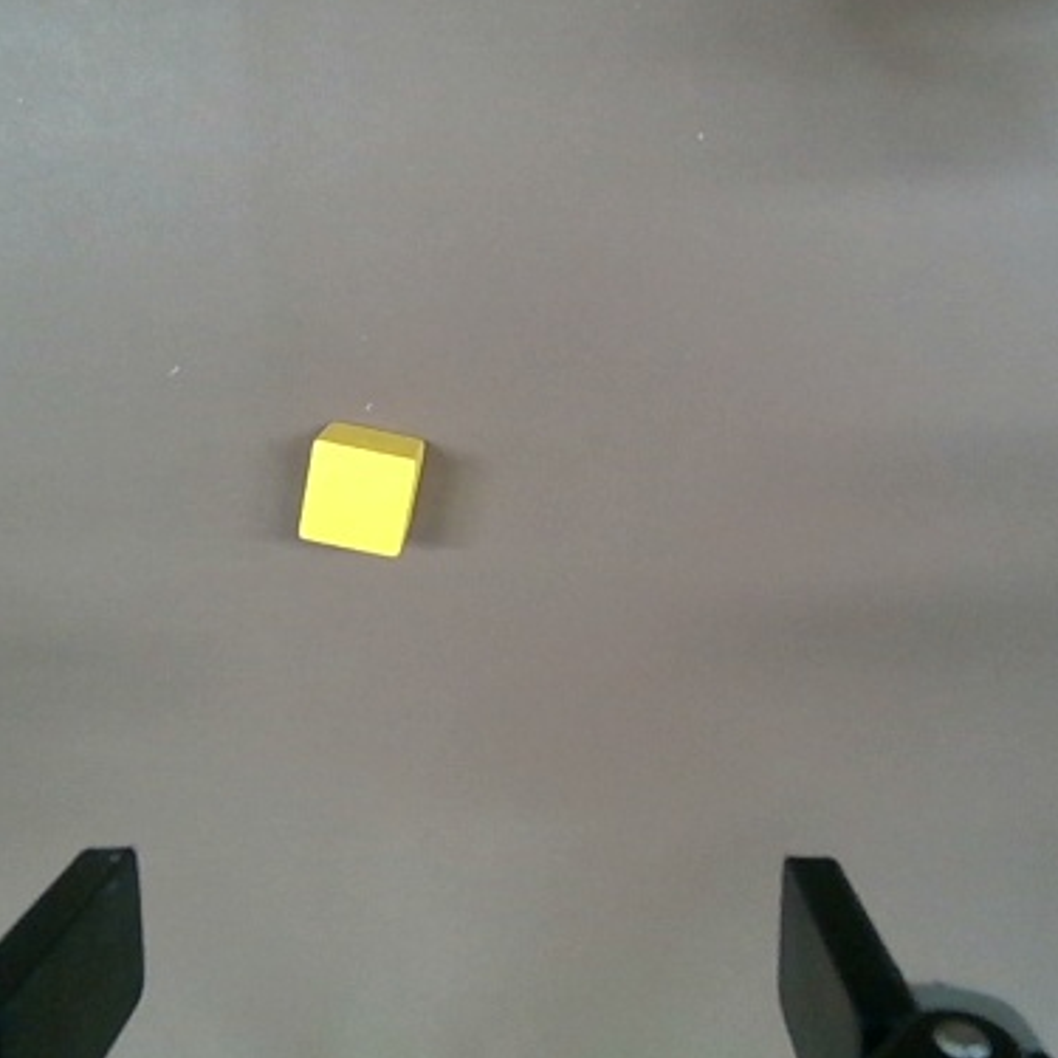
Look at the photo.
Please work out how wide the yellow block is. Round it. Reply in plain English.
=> 5 centimeters wide.
